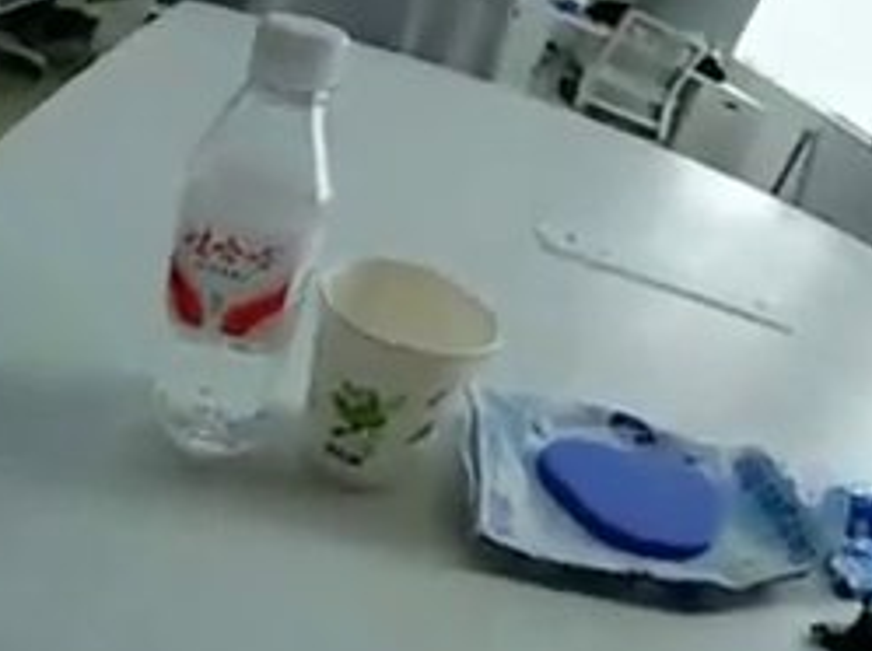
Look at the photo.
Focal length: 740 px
Query: The paper cup doesn't move. Which way, right or left, does the bottle need to travel in the image to reach it?
Result: right
Query: Is the paper cup less than 3.6 cm wide from edge to edge?
Result: No
Query: Should the paper cup go down or up in the frame in order to reach the bottle?
Result: up
